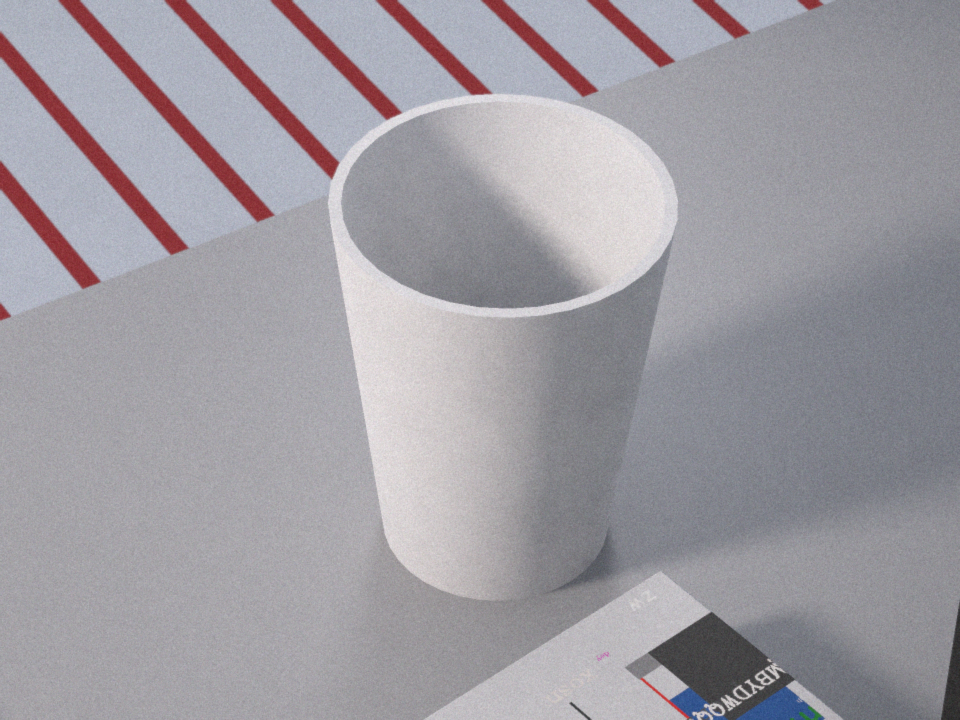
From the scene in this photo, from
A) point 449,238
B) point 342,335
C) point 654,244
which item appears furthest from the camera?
point 342,335

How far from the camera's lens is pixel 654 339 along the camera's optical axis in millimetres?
903

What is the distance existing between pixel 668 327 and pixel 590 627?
14.3 cm

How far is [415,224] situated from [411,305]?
67mm

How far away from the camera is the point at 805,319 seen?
0.910 metres

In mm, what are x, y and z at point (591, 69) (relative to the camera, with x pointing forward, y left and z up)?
(2112, -70, 181)

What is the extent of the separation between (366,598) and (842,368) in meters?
0.150

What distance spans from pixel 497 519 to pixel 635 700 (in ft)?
0.207

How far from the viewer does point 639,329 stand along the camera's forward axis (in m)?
0.782

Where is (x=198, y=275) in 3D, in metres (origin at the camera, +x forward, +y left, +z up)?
(0.920, 0.076, 0.023)

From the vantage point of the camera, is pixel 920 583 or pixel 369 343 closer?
pixel 369 343

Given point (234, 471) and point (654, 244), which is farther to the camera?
point (234, 471)

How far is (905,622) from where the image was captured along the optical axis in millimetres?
828

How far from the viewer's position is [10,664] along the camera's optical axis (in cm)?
81.4

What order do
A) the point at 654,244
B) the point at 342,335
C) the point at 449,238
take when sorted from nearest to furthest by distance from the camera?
the point at 654,244 < the point at 449,238 < the point at 342,335

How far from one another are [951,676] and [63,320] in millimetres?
322

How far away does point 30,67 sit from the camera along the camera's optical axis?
2105 millimetres

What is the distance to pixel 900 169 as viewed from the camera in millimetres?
958

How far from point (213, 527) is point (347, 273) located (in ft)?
0.338

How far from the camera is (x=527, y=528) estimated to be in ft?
2.661

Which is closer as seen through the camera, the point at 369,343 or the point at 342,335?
the point at 369,343

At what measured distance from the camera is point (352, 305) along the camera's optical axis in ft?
2.567

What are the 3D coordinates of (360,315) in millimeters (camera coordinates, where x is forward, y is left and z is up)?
(779, 27, 10)
